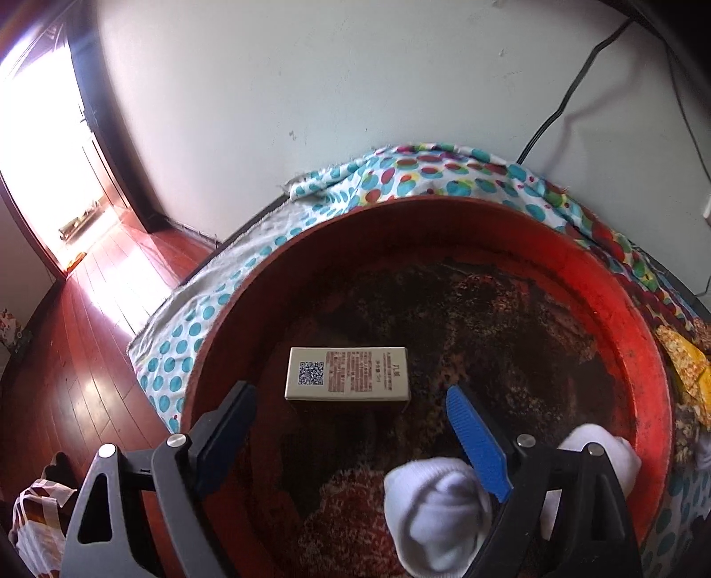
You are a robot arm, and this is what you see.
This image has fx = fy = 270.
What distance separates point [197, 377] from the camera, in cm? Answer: 12.6 centimeters.
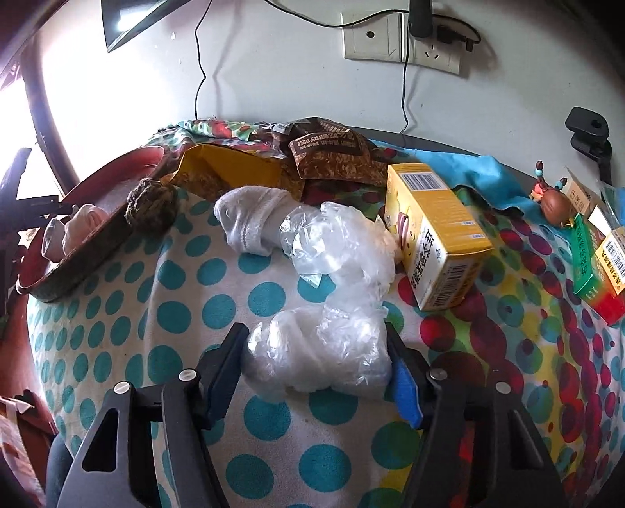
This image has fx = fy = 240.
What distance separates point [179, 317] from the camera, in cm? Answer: 13.7 centimeters.
